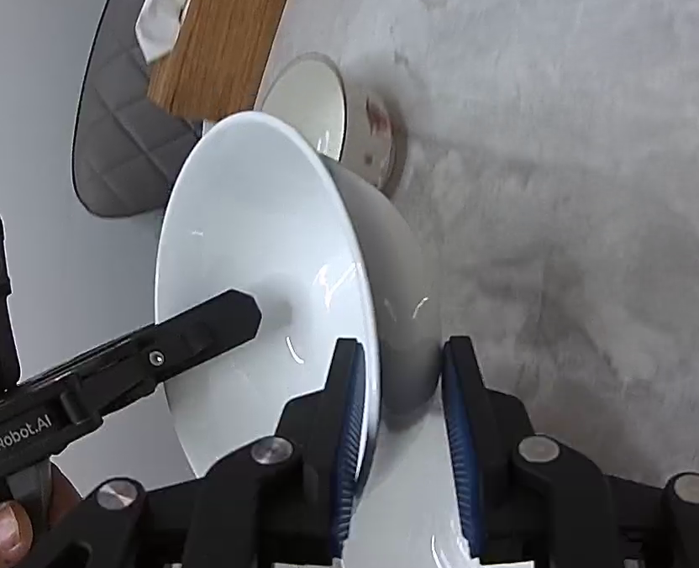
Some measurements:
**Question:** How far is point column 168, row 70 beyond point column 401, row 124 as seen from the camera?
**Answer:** 0.141 meters.

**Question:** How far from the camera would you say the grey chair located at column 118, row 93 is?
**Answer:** 0.784 meters.

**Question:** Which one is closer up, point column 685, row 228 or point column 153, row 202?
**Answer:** Point column 685, row 228.

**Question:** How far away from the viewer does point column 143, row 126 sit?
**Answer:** 0.813 meters.

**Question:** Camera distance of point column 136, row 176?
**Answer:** 0.834 meters.

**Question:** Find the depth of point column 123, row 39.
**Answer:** 0.747 meters.

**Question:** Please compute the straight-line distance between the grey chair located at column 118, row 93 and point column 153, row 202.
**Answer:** 0.202 meters.

